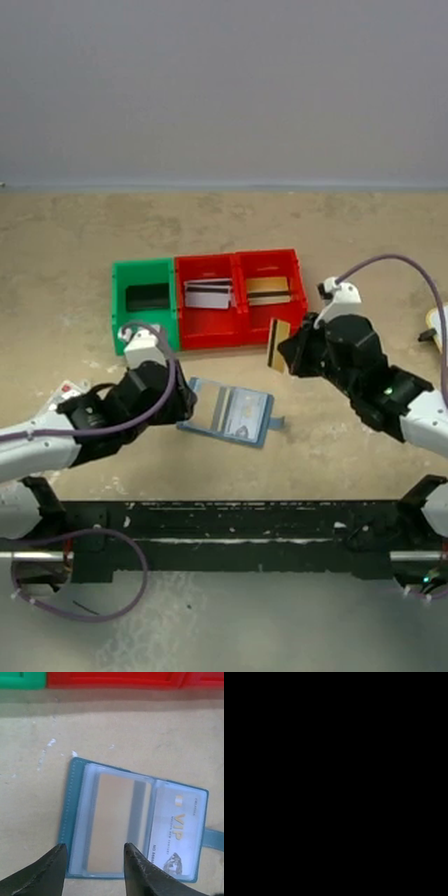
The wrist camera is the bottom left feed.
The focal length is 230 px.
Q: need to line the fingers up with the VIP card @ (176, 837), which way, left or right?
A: Right
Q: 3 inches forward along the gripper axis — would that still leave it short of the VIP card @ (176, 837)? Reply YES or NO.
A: NO
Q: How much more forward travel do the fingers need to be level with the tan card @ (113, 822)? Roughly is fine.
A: Approximately 2 inches
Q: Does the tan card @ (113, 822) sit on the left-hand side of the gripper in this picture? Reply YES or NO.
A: NO
